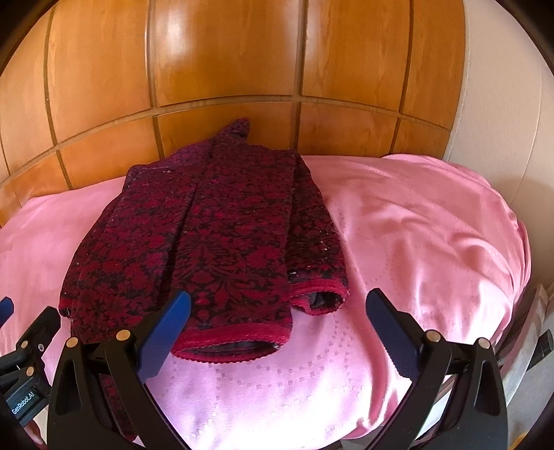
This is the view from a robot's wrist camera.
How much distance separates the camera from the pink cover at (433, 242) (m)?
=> About 0.287m from the camera.
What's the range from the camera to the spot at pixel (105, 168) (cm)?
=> The depth is 46.2cm.
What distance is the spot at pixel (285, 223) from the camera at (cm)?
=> Approximately 24.3cm.
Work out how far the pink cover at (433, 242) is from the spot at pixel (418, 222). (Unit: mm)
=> Close to 51mm.
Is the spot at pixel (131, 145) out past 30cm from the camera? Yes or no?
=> yes
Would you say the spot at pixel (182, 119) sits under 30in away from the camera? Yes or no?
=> yes
